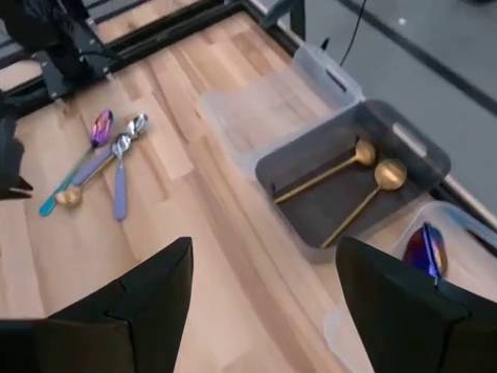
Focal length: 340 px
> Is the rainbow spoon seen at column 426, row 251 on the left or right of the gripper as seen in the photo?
right
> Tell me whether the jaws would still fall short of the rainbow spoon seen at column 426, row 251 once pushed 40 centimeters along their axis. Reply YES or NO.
NO
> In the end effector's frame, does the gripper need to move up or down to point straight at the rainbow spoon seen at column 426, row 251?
down
